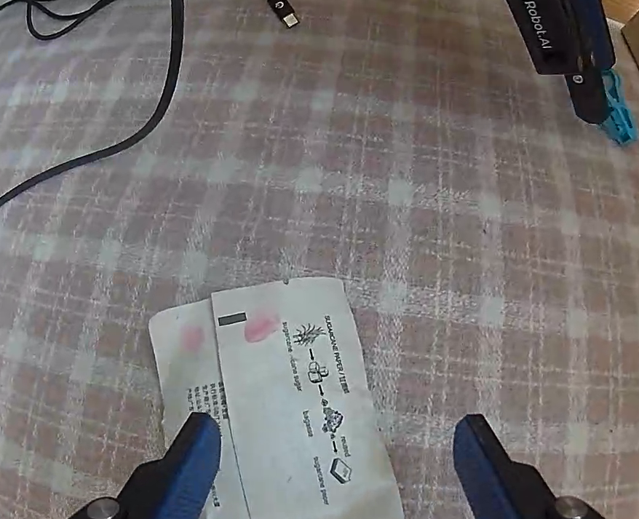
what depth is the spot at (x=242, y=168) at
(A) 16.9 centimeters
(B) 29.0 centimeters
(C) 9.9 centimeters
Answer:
A
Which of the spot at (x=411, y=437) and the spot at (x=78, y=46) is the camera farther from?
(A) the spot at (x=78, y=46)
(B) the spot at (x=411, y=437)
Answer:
A
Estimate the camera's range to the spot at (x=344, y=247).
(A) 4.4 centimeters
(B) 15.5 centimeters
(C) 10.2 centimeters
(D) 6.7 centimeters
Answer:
B
